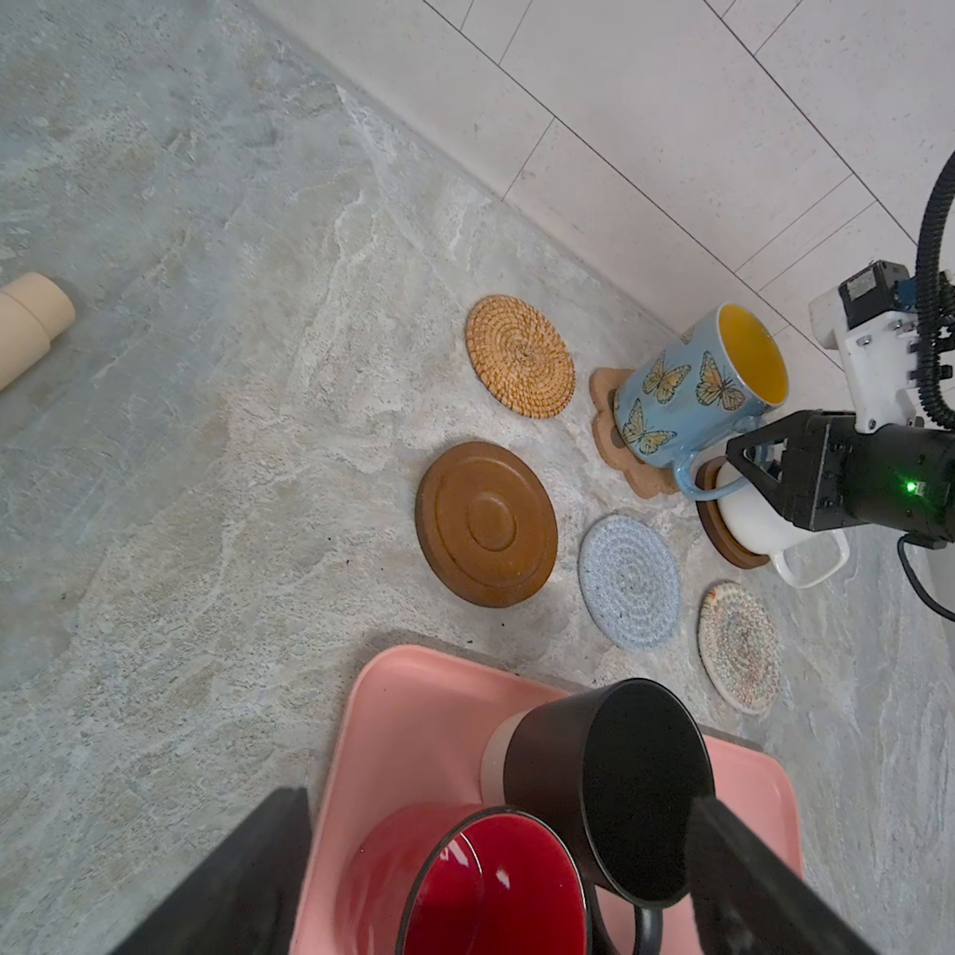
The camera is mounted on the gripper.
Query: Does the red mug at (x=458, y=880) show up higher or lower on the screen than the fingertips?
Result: Lower.
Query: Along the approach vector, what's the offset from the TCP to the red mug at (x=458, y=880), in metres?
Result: 0.108 metres.
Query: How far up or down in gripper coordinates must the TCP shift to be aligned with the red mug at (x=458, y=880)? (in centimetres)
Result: 20.0 centimetres down.
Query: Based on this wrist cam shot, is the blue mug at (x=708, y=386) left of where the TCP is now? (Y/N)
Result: N.
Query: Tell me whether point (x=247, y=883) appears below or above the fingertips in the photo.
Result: Below.
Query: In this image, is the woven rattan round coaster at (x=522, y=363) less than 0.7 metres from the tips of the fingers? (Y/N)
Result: Y.
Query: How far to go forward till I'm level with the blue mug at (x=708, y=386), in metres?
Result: 0.331 metres.
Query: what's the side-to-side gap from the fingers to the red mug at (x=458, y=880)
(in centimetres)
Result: 1.9 centimetres left.
